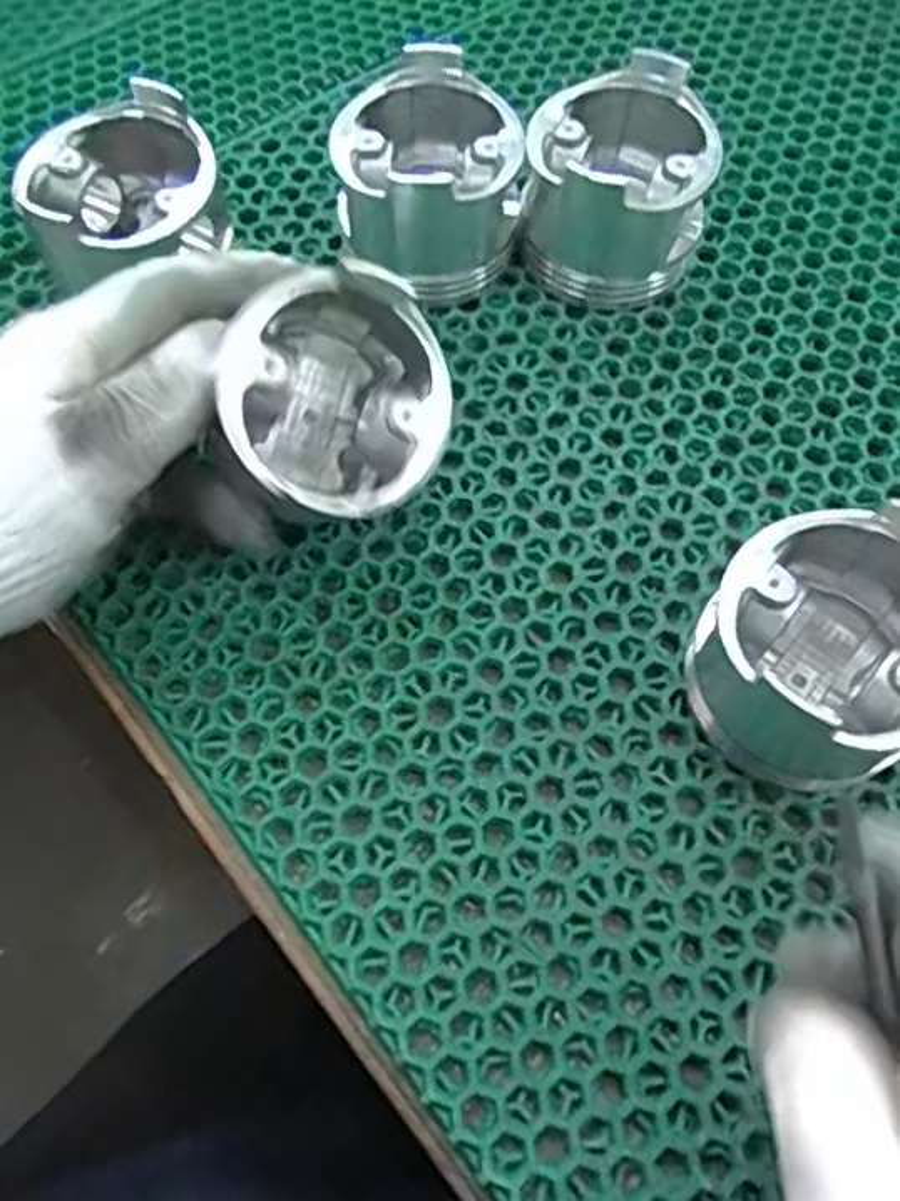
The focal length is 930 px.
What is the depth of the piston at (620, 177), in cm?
35.4
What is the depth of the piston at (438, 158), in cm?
35.2
